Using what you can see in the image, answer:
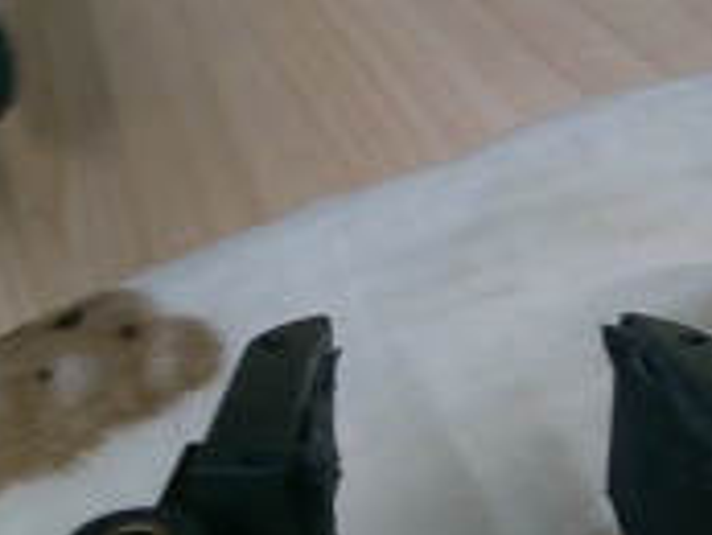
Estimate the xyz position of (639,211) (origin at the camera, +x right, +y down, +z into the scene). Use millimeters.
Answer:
(46, -9, 145)

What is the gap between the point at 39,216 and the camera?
0.18 metres

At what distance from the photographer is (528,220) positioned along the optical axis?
0.478ft

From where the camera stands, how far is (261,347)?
0.09 meters

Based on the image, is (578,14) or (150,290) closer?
(150,290)

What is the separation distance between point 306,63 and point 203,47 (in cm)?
2.4

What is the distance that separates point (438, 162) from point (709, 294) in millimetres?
54

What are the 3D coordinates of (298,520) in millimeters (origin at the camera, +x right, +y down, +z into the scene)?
(-5, 20, 70)

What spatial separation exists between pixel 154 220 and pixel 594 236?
0.08 meters

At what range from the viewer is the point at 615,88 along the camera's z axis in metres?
0.17

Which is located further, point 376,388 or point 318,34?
point 318,34

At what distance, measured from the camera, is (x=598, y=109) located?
0.520ft

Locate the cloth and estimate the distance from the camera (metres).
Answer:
(681, 286), 0.129 metres

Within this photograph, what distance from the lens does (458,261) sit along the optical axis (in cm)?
14.4

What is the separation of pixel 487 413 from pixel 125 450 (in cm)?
5.2

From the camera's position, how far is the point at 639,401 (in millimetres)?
86

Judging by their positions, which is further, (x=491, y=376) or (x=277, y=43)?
(x=277, y=43)

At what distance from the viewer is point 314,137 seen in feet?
0.59
